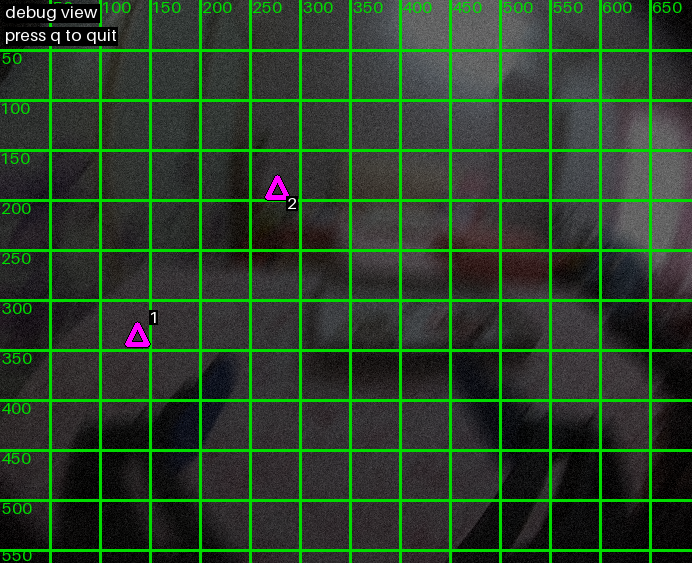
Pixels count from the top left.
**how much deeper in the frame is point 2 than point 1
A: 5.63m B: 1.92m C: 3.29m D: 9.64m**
B

